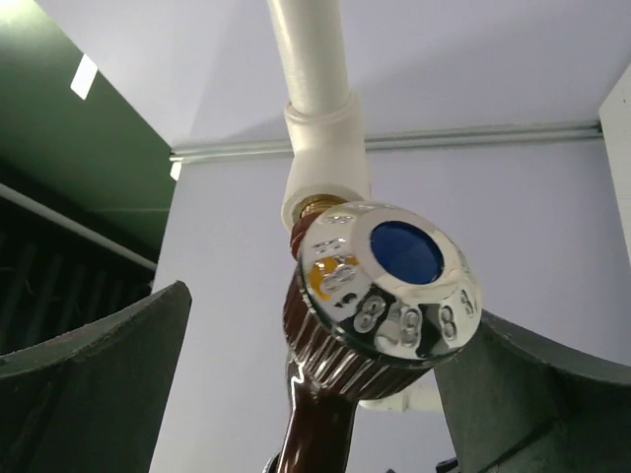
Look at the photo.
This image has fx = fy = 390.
Of pixel column 360, row 445 and the reddish-brown faucet at column 340, row 394, which sits deeper in the scene?
Options: pixel column 360, row 445 | the reddish-brown faucet at column 340, row 394
Answer: pixel column 360, row 445
whether pixel column 378, row 318 is farther from the viewer than pixel column 98, row 309
Options: Yes | No
Answer: No
How far does the camera sit from pixel column 232, row 423?
Options: 74.8 centimeters | 111.4 centimeters
Answer: 74.8 centimeters
How far away from the viewer does pixel column 407, row 123 sit?
Options: 241.9 centimeters | 140.4 centimeters | 47.3 centimeters | 81.5 centimeters
Answer: 81.5 centimeters
dist pixel column 98, row 309 to the reddish-brown faucet at column 340, row 394?
Options: 247.2 centimeters | 419.7 centimeters
Answer: 247.2 centimeters
Work out how far pixel column 77, row 378 is from the camera's viewpoint.
Options: 7.7 centimeters | 4.8 centimeters
Answer: 7.7 centimeters
Find the distance between pixel column 135, row 75 and the camera.
Options: 75.2 centimeters | 49.0 centimeters
Answer: 75.2 centimeters
